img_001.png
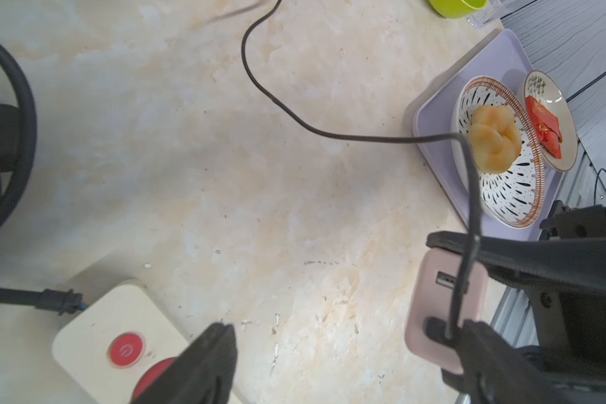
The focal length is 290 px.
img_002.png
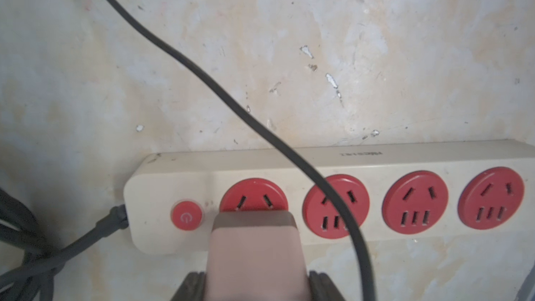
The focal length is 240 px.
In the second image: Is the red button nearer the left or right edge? Left
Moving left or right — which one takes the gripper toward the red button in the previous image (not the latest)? Left
